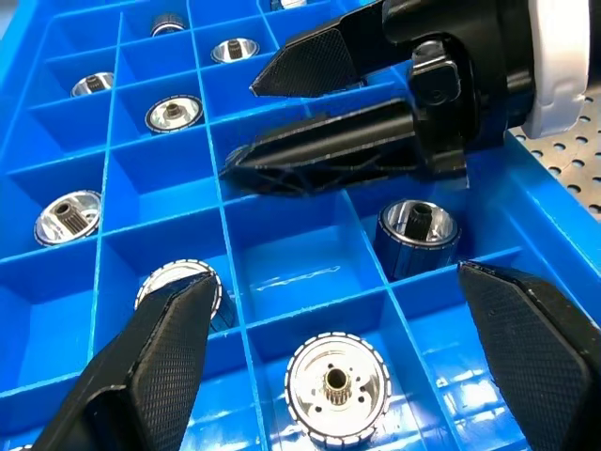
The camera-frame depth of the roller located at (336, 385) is 13.1 cm.
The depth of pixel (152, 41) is 24.1 cm.
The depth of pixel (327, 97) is 19.7 cm.
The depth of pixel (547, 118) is 11.2 cm.
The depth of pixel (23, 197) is 18.3 cm.
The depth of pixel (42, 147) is 21.0 cm.
